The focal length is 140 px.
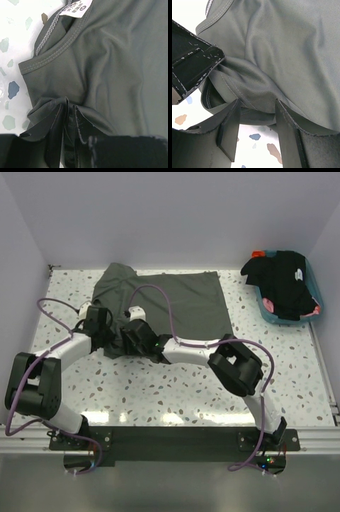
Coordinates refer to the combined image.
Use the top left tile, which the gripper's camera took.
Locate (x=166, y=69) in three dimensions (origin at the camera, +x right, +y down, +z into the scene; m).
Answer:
(0.138, -0.025, 0.237)

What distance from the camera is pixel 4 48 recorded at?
14.6 cm

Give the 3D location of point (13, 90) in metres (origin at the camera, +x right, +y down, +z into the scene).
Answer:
(-0.084, 0.008, 0.158)

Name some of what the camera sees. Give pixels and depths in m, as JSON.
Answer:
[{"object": "white label", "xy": [75, 7], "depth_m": 0.151}]

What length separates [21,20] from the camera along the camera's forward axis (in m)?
0.148

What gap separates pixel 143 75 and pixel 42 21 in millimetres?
168

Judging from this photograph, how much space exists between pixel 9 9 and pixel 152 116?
0.867ft

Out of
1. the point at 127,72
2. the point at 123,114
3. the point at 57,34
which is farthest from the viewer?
the point at 123,114

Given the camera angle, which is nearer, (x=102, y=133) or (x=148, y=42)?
(x=102, y=133)

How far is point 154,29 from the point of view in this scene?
0.214m

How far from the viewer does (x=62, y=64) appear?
0.531ft

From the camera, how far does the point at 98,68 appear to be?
173mm

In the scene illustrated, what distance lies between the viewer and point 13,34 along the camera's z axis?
0.483 feet

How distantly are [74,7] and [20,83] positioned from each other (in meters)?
0.107

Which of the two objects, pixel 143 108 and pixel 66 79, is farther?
pixel 143 108

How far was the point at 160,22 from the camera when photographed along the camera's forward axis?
0.215m

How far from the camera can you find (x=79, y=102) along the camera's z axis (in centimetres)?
18.3

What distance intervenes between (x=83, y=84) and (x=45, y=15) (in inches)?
3.73
